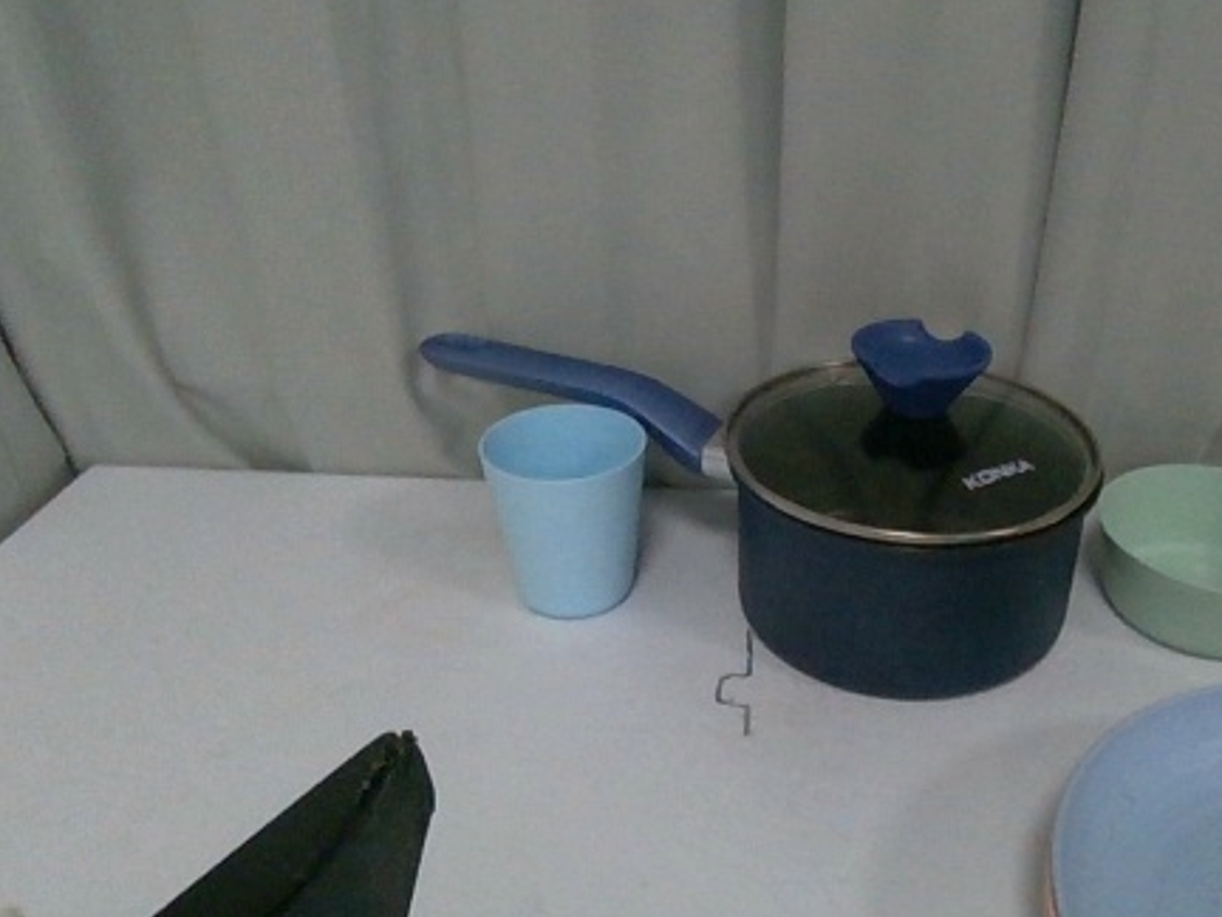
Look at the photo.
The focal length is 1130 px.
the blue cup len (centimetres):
10
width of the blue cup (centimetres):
6
